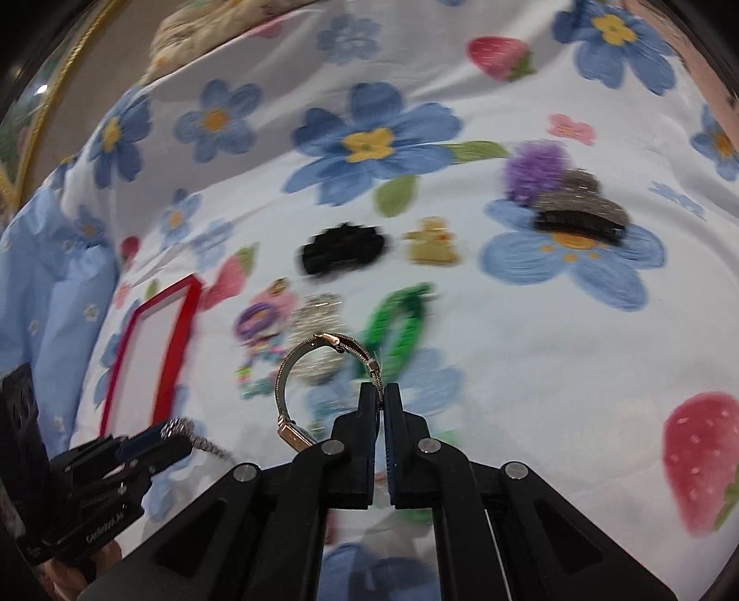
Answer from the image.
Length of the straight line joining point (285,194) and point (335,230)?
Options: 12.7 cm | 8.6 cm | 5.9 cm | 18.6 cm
18.6 cm

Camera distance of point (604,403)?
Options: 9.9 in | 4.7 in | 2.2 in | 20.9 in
4.7 in

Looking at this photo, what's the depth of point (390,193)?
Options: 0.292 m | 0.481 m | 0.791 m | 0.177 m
0.292 m

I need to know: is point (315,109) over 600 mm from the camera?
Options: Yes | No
No

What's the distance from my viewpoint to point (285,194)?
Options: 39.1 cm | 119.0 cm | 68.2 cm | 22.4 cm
39.1 cm

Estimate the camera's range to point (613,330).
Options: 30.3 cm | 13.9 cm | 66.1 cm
13.9 cm

